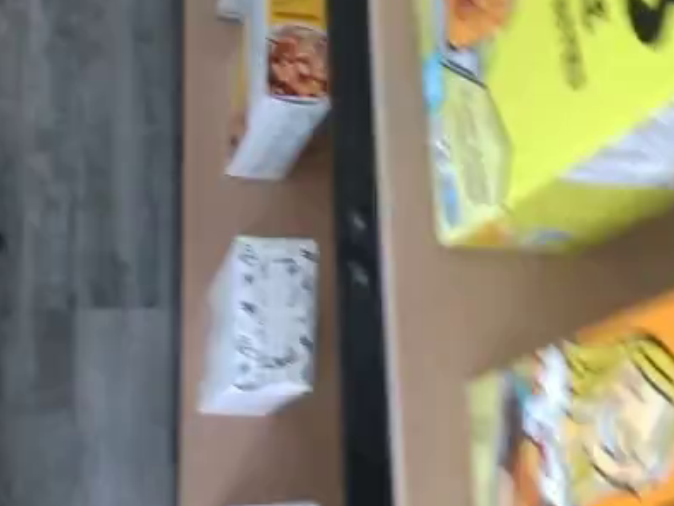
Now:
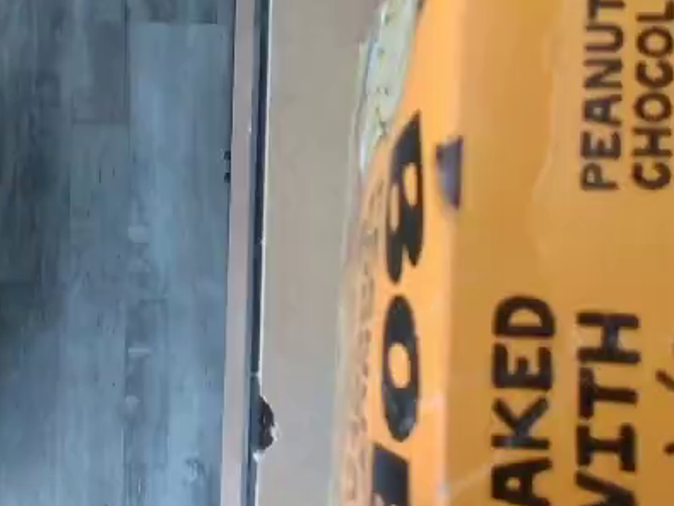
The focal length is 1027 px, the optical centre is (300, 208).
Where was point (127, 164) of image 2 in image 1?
[71, 451]
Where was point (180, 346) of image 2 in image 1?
out of view
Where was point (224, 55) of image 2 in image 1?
[166, 338]
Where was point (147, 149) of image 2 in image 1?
[91, 434]
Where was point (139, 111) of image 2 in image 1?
[83, 397]
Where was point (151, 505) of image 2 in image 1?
out of view
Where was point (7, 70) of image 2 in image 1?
out of view
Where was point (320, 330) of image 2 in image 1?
out of view
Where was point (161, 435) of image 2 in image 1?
out of view
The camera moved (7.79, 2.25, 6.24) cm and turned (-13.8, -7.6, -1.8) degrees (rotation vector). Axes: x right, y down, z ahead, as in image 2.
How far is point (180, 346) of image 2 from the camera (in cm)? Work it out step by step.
In image 1: out of view, so can't triangulate
Depth by eye ≈ 97.7 cm
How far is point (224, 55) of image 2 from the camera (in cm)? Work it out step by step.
In image 1: (166, 338)
Lens distortion: small
With the camera's turn undone = (166, 338) rotated by (13.8, 7.6, 1.8) degrees = (304, 87)
Disparity in x = 304 - 224 = 80 px
Pixels from centre = 304 - 300 = 4 px
Depth = (focal length · move right - pixels from centre · move ahead) / disparity = (1027 · 7.79 - 4 · 6.24) / 80 = (8000.33 - 24.96) / 80 = 7975.37 / 80 = 99.7 cm
